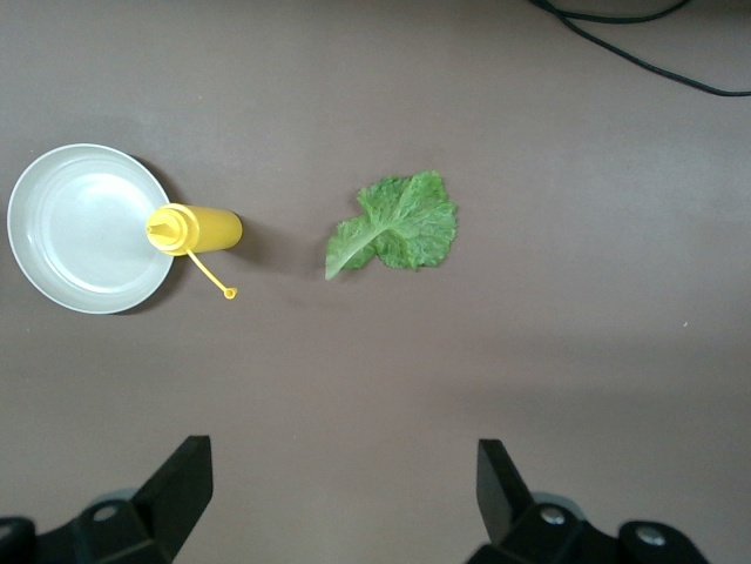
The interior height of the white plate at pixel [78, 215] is 0.8 inches.
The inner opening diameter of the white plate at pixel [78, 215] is 7.1 inches.
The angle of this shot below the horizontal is 82°.
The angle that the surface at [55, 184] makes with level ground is 18°.
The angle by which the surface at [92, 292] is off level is 22°.
